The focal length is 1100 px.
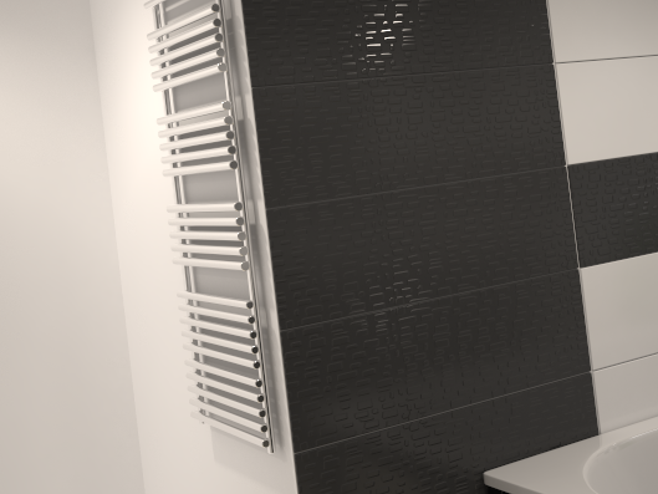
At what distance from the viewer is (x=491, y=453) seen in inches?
112

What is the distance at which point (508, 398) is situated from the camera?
2.87 m

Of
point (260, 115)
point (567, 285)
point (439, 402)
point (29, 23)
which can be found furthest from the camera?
point (29, 23)

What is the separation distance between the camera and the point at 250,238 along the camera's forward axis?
2599mm

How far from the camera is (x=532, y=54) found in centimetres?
289

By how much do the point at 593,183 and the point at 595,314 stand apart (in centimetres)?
36

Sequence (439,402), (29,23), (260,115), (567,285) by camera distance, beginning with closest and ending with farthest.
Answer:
(260,115)
(439,402)
(567,285)
(29,23)

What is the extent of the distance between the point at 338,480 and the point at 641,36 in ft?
4.89

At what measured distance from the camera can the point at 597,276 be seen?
3.00 metres

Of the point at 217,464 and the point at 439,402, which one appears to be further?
the point at 217,464

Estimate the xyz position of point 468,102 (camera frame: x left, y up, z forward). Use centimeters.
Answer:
(-36, 37, 280)

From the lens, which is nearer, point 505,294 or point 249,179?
point 249,179

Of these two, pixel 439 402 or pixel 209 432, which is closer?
pixel 439 402

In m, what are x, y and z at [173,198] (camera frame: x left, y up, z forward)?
(0.43, 0.14, 3.09)

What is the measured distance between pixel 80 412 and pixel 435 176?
4.89ft

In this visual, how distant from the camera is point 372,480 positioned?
2.69 meters

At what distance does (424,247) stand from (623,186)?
0.68 m

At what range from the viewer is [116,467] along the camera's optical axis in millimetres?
3637

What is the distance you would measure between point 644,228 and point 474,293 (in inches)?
23.9

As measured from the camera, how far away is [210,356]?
2.85 meters

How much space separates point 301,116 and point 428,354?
0.67m

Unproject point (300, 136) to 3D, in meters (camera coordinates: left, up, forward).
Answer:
(0.07, 0.26, 2.58)

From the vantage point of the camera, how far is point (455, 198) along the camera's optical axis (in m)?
2.78
